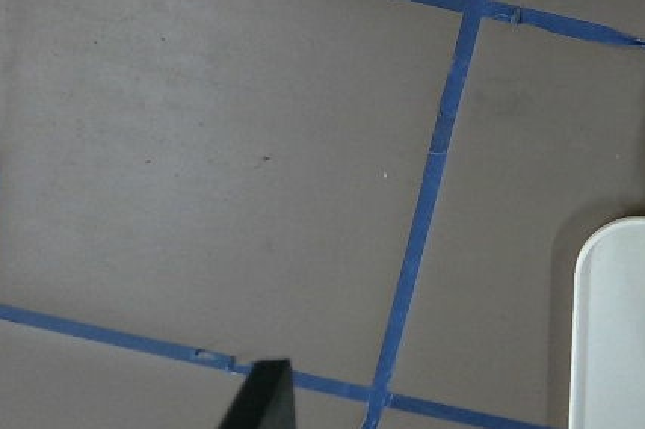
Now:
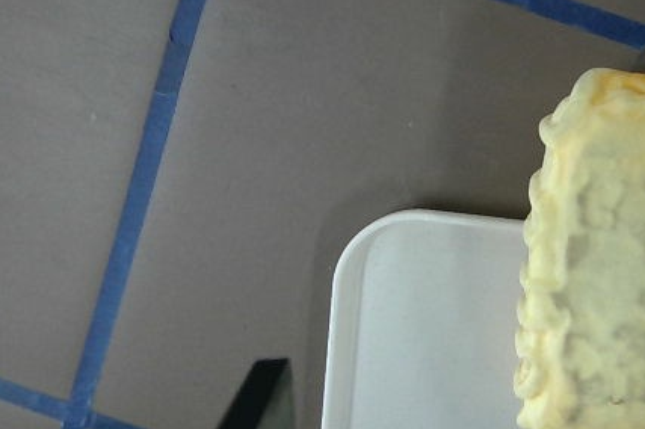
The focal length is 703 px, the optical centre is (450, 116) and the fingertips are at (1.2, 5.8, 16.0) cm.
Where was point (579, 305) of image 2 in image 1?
out of view
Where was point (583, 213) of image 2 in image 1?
out of view
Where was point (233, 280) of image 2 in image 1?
[492, 283]
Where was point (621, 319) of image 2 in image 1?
out of view
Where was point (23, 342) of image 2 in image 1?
[335, 347]
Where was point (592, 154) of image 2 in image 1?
out of view
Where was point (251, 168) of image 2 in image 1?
[502, 200]
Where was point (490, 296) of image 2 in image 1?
out of view
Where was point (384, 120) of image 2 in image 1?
[598, 155]
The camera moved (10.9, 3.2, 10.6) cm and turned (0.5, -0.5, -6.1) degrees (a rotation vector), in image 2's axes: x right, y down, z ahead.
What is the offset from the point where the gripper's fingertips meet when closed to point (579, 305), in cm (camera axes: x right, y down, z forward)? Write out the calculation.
Match in image 1: out of view, so can't triangulate
Depth ≈ 24.0 cm
Right of the camera = (x - centre x) · depth / focal length = (579 - 450) · 24.0 / 703 = 4.4 cm
Down from the camera = (y - centre y) · depth / focal length = (305 - 116) · 24.0 / 703 = 6.5 cm
From the fingertips = (right, down, depth) - fingertips = (4.4, 6.5, 24.0) - (1.2, 5.8, 16.0) = (3.2, 0.7, 8.0) cm
Is that point where the fingertips would close? no
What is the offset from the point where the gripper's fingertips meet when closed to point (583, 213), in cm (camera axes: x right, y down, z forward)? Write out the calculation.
Match in image 1: out of view, so can't triangulate
Depth ≈ 23.1 cm
Right of the camera = (x - centre x) · depth / focal length = (583 - 450) · 23.1 / 703 = 4.4 cm
Down from the camera = (y - centre y) · depth / focal length = (213 - 116) · 23.1 / 703 = 3.2 cm
From the fingertips = (right, down, depth) - fingertips = (4.4, 3.2, 23.1) - (1.2, 5.8, 16.0) = (3.2, -2.6, 7.1) cm
Is that point where the fingertips would close? no
